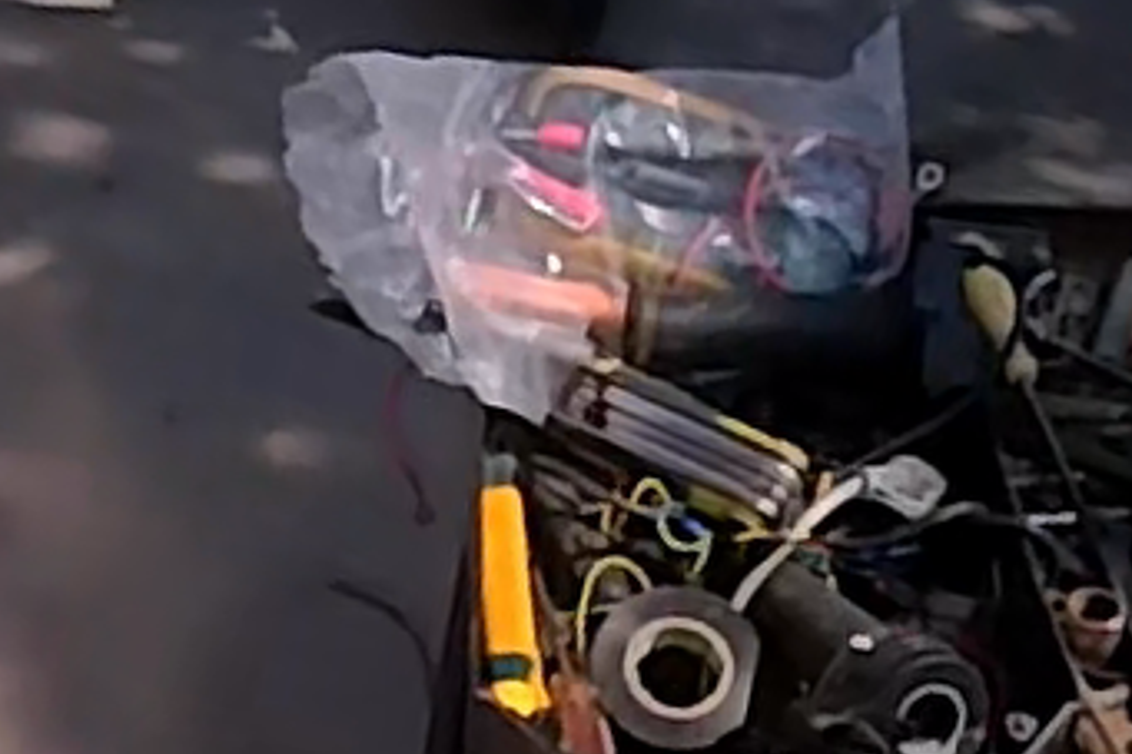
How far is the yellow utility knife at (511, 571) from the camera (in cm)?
70.2
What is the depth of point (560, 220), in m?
0.744
